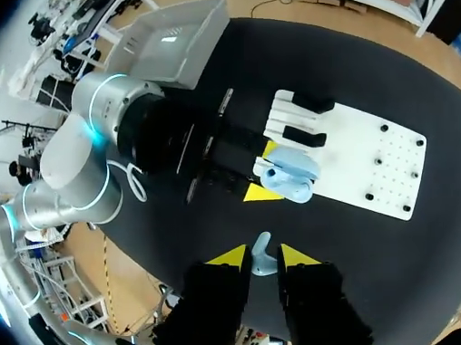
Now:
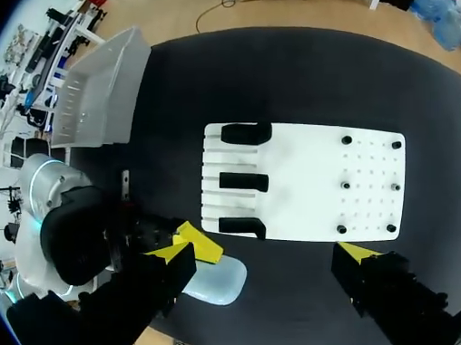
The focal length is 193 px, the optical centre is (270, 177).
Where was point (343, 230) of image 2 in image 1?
[370, 197]
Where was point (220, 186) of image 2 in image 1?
[283, 136]
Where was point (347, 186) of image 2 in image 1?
[379, 163]
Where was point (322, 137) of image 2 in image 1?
[367, 121]
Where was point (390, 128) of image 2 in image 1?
[417, 130]
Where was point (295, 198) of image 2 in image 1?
[338, 162]
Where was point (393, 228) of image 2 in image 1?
[408, 209]
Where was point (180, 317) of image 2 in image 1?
[193, 263]
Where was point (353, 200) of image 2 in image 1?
[381, 176]
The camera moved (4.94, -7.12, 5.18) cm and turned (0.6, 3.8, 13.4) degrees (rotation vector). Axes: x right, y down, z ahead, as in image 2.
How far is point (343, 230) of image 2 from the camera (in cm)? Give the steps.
Same point in image 1: (370, 197)
Lens distortion: too large to triangulate
Estimated depth ≈ 23.8 cm
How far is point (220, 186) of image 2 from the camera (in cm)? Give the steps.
Same point in image 1: (283, 136)
Lens distortion: small
Corrected for the turn = (283, 136) rotated by (-0.6, -3.8, -13.4) degrees = (261, 138)
Parallax in y = 138 − 186 = -48 px
Pixels from centre = 138 − 177 = -39 px
Depth = (focal length × move down − pixels from centre × move ahead) / parallax = (193 × (-7.12) − (-39) × 5.18) / (-48) = (-1374.16 − (-202.02)) / (-48) = -1172.14 / (-48) = 24.4 cm
